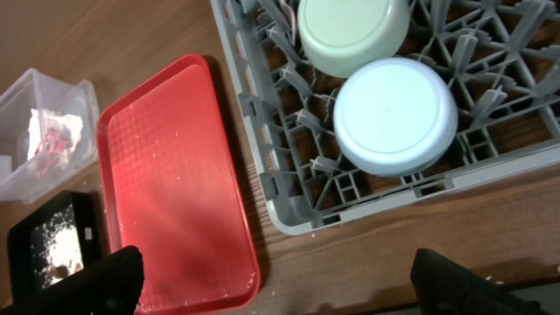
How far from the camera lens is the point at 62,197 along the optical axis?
56.4cm

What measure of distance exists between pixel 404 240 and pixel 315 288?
126 mm

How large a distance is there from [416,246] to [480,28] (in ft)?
0.799

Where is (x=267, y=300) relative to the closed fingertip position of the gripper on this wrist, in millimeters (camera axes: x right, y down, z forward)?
(-13, 161, 290)

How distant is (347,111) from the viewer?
0.872 ft

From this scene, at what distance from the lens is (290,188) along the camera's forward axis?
0.335 m

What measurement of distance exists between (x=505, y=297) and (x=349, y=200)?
11.11 inches

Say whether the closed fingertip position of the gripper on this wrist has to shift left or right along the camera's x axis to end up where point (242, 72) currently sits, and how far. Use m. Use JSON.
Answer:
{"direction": "left", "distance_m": 0.042}

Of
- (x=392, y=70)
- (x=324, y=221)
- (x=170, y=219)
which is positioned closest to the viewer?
(x=392, y=70)

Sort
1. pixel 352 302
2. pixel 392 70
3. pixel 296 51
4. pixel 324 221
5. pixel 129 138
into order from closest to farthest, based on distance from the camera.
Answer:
pixel 392 70 → pixel 324 221 → pixel 352 302 → pixel 296 51 → pixel 129 138

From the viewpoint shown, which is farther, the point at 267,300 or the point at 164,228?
the point at 164,228

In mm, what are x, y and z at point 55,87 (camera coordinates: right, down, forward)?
(-438, -136, 555)

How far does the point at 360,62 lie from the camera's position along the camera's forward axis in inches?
11.15

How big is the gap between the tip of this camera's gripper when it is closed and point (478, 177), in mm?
203

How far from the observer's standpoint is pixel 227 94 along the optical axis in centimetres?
45.2

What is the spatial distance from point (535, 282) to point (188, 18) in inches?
23.52

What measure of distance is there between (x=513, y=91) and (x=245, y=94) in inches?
10.89

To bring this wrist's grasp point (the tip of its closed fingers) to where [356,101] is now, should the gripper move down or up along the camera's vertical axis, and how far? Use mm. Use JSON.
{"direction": "up", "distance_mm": 86}

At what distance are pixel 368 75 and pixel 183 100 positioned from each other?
33.7 centimetres

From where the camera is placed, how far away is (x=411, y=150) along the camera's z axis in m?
0.241

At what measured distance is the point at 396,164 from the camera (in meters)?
0.250

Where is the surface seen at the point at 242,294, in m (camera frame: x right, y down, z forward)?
(-0.049, 0.196, 0.401)

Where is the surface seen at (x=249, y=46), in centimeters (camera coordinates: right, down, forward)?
(-3.7, -15.0, 38.6)

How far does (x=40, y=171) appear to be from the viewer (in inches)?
24.01

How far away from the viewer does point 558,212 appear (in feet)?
0.859

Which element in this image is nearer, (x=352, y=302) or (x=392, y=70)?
(x=392, y=70)
